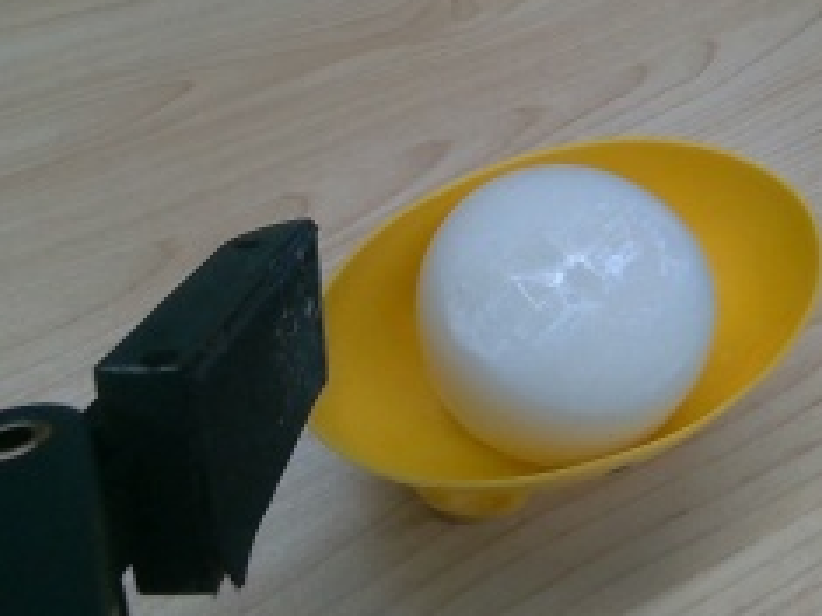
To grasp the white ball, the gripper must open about 6 centimetres.
